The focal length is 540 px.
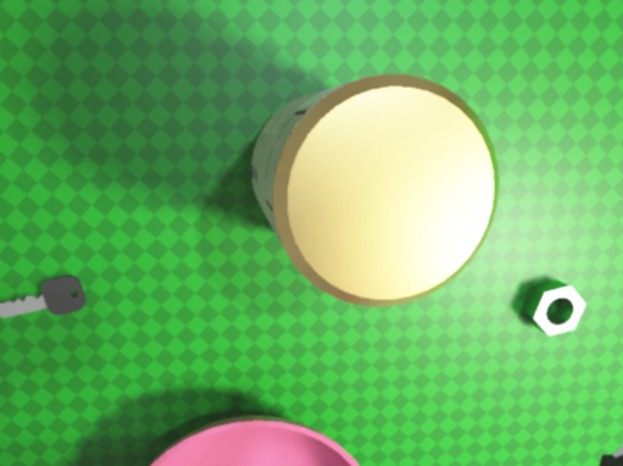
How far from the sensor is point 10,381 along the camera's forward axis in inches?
10.68

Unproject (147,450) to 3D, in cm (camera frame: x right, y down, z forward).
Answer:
(-9.2, 12.2, 29.2)

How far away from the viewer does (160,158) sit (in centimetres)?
26.4

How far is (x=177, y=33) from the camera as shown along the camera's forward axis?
0.26m

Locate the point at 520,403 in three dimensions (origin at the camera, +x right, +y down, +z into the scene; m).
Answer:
(0.124, 0.102, 0.326)

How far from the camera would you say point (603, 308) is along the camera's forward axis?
323 mm

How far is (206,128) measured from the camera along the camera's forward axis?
265 millimetres

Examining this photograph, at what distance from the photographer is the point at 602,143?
30.2 centimetres

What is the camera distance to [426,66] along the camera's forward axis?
0.912 feet

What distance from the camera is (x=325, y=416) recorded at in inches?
12.06
